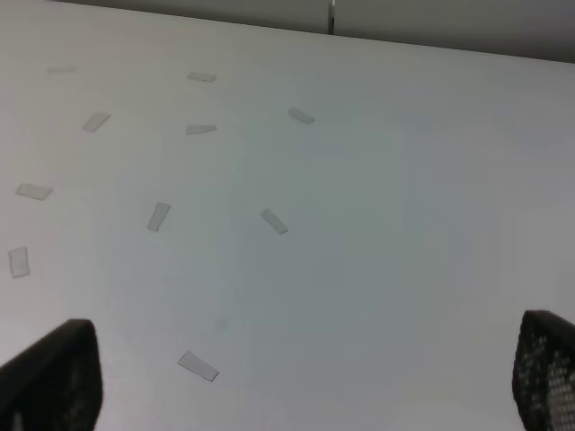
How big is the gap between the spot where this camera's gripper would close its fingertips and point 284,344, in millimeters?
264

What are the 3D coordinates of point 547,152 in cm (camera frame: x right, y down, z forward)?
(23.9, -6.1, 49.9)

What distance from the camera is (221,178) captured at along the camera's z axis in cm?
49.2

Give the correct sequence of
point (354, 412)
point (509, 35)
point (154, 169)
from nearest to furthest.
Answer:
point (354, 412) < point (154, 169) < point (509, 35)

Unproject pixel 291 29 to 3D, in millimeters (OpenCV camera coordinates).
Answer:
(8, -240, 687)

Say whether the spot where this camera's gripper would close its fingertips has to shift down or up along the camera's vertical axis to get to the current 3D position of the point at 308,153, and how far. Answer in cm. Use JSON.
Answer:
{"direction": "up", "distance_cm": 9.2}

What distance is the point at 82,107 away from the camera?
57.1 cm

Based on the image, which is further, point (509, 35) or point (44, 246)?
point (509, 35)

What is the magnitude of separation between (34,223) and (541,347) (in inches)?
17.36

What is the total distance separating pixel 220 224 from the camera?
0.453 meters

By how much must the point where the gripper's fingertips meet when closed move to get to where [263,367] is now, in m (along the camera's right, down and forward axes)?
(-0.019, 0.069, 0.246)

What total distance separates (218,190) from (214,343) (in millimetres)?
152

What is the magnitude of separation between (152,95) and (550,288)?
0.424 metres

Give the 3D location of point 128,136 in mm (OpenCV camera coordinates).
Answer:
(-155, -81, 536)

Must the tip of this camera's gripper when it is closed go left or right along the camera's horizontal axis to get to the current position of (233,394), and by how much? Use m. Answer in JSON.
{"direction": "left", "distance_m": 0.039}

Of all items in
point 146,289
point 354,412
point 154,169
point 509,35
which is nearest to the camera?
point 354,412

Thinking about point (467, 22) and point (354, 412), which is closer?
point (354, 412)

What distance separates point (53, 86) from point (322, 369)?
0.439 m

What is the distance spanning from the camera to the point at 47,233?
0.454m

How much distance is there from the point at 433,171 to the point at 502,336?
16.7 centimetres

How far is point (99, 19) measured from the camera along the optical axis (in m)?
0.697

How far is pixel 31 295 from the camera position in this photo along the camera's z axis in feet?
1.350

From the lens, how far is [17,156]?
52.1cm

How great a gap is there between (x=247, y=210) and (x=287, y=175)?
5.5cm

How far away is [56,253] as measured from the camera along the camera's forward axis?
0.438 m

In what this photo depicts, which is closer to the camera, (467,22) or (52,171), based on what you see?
(52,171)

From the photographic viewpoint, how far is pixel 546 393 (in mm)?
108
